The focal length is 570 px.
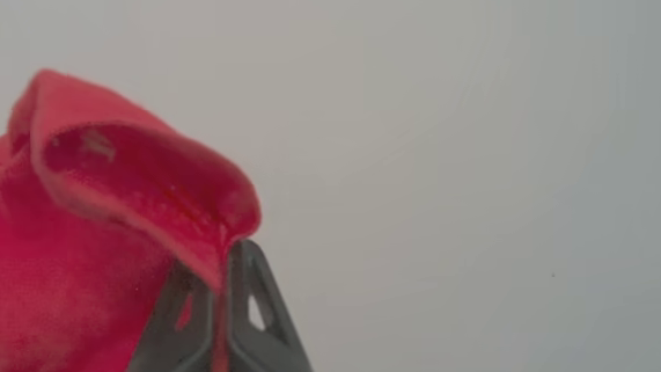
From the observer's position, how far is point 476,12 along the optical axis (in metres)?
0.39

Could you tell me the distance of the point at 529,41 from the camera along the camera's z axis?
38.7 cm

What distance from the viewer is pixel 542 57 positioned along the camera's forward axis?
38.9 cm

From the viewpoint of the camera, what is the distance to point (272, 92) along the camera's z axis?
0.41 metres

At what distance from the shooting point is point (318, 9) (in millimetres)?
392

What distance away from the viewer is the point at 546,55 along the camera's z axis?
38.8 centimetres
